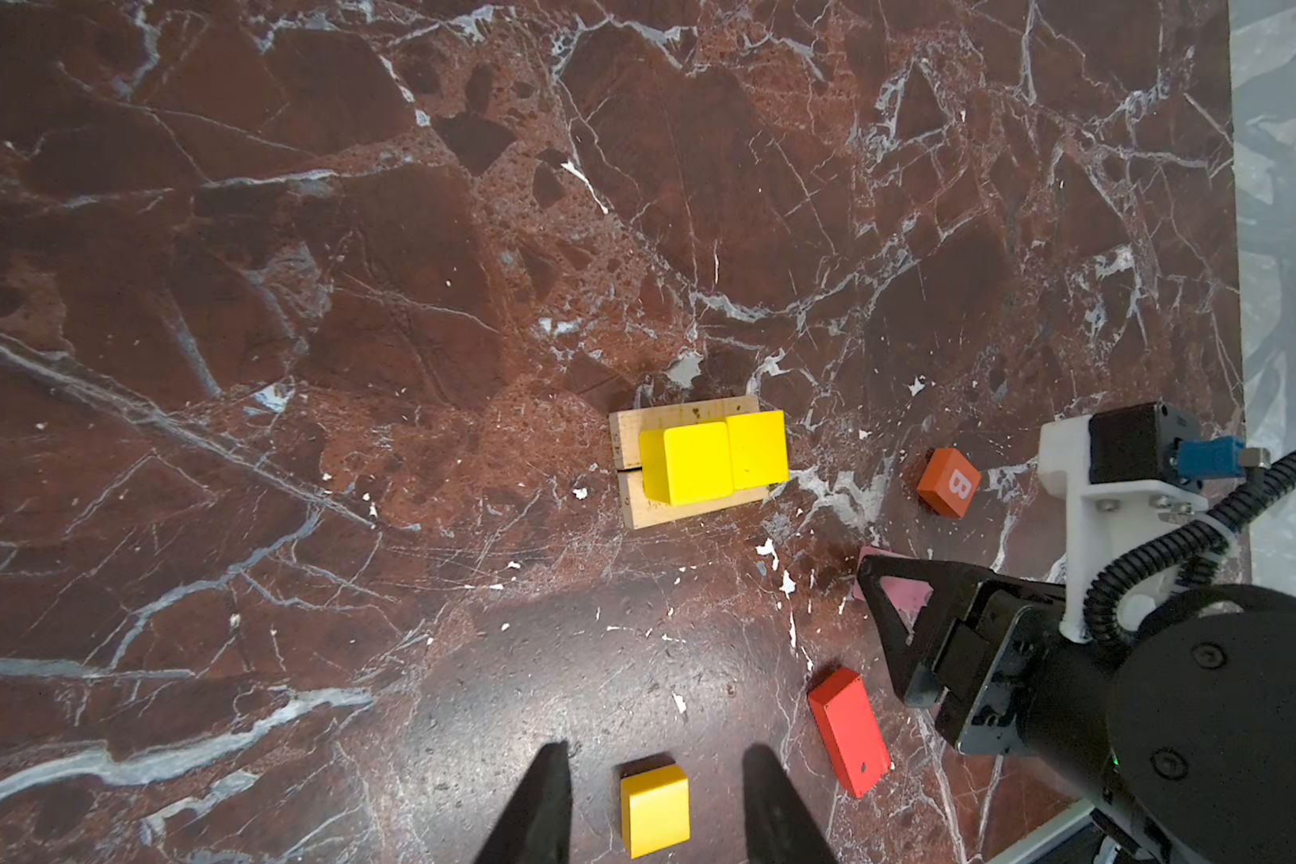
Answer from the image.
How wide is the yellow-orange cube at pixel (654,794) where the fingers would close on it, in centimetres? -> 3.4 centimetres
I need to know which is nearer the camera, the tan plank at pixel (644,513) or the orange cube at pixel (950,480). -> the tan plank
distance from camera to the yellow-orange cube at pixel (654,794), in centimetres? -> 25.4 centimetres
